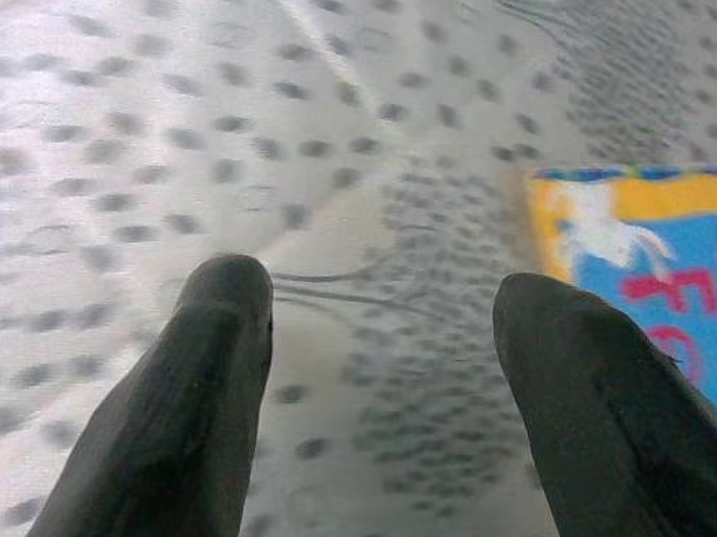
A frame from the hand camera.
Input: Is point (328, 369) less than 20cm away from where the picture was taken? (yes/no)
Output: yes
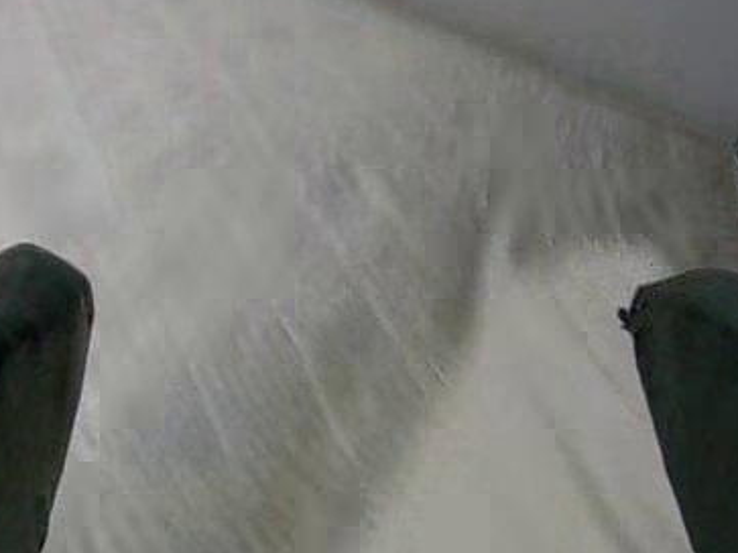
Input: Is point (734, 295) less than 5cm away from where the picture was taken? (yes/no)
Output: no
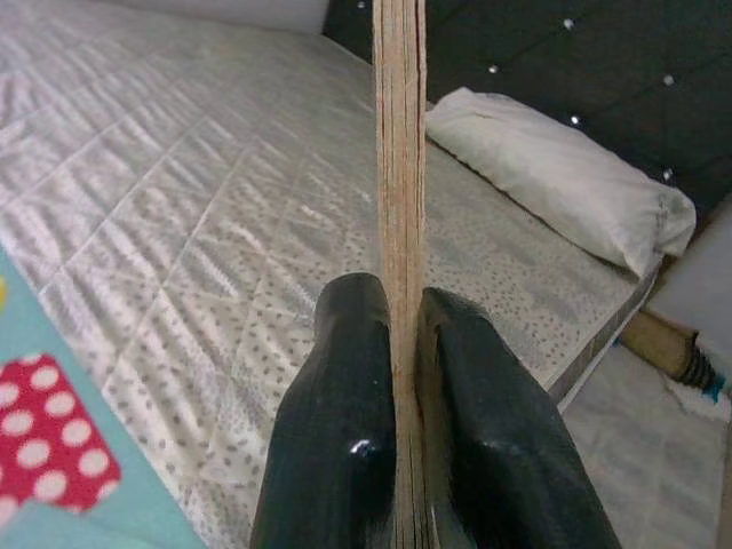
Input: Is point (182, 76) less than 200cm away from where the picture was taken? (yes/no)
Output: yes
